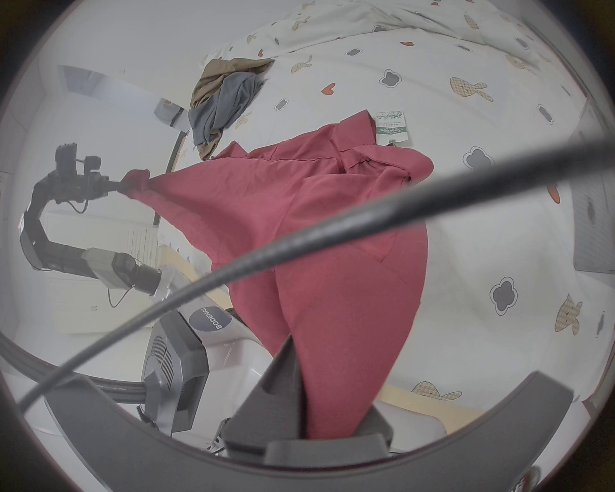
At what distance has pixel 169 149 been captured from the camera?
209.2cm

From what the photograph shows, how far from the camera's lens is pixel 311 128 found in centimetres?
30.4

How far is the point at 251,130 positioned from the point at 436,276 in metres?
0.56

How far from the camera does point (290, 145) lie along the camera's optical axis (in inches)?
11.58

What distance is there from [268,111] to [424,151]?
1.393 ft

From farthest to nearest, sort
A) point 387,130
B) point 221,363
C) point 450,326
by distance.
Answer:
point 387,130
point 221,363
point 450,326

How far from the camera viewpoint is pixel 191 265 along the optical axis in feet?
1.72

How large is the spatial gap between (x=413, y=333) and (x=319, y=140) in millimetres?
335

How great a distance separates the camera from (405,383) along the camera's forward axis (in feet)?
0.59

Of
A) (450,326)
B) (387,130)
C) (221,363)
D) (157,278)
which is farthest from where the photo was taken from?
(157,278)

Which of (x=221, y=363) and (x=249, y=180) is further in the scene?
(x=249, y=180)

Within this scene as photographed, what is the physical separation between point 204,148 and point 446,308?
34.07 inches

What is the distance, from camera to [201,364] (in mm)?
164

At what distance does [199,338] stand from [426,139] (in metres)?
0.44

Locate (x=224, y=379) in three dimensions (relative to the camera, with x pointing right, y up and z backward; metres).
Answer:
(-0.117, -0.186, -0.179)

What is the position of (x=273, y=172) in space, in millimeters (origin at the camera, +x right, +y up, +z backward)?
(-54, 118, -250)

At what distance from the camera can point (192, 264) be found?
0.52 m

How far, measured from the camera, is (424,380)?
166 mm

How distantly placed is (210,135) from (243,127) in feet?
0.60

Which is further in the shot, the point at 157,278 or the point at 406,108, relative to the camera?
the point at 157,278

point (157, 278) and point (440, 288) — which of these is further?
point (157, 278)

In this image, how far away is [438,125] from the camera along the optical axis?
0.18 m

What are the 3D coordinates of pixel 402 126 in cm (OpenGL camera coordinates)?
(15.6, 19.6, -21.2)
